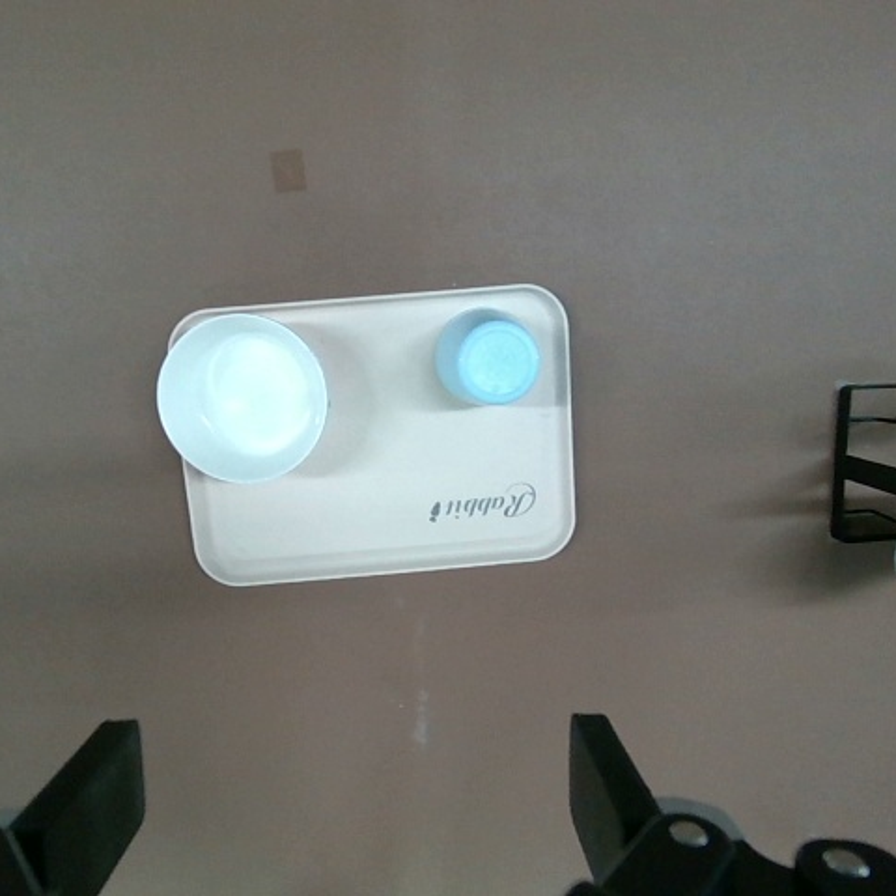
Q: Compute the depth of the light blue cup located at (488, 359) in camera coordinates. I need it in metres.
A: Looks like 0.478 m.
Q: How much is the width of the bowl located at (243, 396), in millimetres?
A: It measures about 120 mm.
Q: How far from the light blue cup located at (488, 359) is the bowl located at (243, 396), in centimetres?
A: Somewhere around 19.1 cm.
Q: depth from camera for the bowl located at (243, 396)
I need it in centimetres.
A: Somewhere near 54.7 cm.
